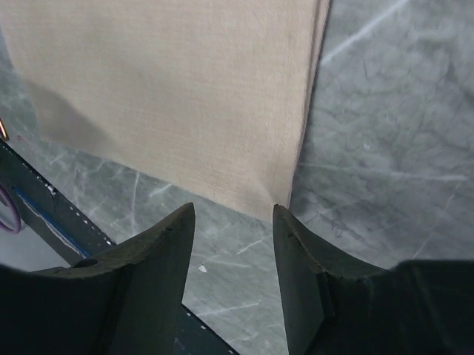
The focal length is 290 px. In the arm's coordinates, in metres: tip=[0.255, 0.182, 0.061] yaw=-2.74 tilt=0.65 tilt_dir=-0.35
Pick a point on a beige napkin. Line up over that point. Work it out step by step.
Beige napkin: at (187, 92)
Going straight down, the gripper lands at: (273, 175)
Error right in the picture ≈ -0.063 m
Error up in the picture ≈ 0.048 m
Picture right, in the arm's axes = (cos(yaw), sin(yaw)) = (cos(-2.74), sin(-2.74)) = (-0.920, -0.391)
Picture up, in the arm's axes = (-sin(yaw), cos(yaw)) = (0.391, -0.920)
Move = error right × picture right + error up × picture up = -0.063 × (-0.920, -0.391) + 0.048 × (0.391, -0.920) = (0.077, -0.020) m
New position = tip + move = (0.255, 0.182) + (0.077, -0.020) = (0.332, 0.162) m
Length of the move = √(0.077² + (-0.020)²) = 0.080 m
Lined up already (within 0.02 m)? 0.080 ≥ 0.02, so no
